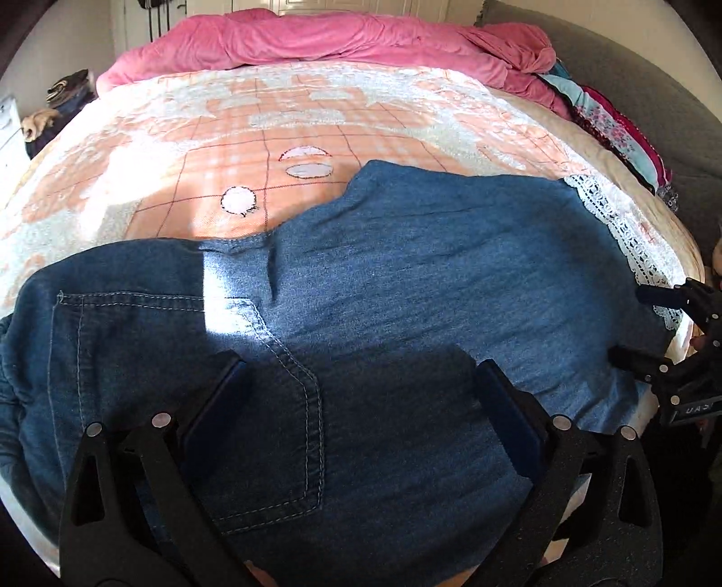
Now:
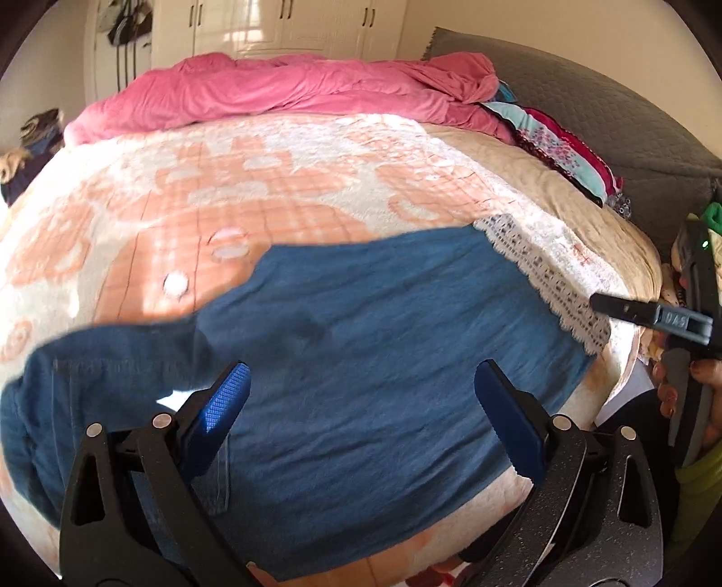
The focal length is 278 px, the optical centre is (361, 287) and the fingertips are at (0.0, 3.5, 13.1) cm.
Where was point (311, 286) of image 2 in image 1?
[423, 208]
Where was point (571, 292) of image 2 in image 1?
[652, 266]
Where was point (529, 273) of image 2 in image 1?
[618, 238]
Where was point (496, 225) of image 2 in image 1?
[584, 184]
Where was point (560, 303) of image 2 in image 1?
[643, 275]
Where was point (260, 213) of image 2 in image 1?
[340, 136]
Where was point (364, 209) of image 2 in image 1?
[454, 148]
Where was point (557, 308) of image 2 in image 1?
[640, 279]
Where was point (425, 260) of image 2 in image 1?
[532, 204]
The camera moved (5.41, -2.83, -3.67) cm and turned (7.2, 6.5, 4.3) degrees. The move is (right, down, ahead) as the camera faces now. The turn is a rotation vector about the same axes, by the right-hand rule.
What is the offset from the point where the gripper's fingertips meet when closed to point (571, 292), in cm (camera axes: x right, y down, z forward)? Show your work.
In image 1: (652, 266)
Lens distortion: too large to triangulate
Depth: about 23.6 cm
Right of the camera: about 22.5 cm
Down from the camera: about 0.6 cm
Offset = (right, down, depth) - fingertips = (22.5, 0.6, 23.6) - (0.0, 3.5, 13.1) = (22.5, -2.9, 10.5) cm
Is that point where the fingertips would close? no
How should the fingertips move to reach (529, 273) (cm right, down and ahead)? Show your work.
In image 1: (618, 238)
Lens distortion: too large to triangulate
Depth: about 25.6 cm
Right of the camera: about 17.9 cm
Down from the camera: about -1.5 cm
Offset = (right, down, depth) - fingertips = (17.9, -1.5, 25.6) - (0.0, 3.5, 13.1) = (17.9, -5.0, 12.5) cm
Is that point where the fingertips would close? no
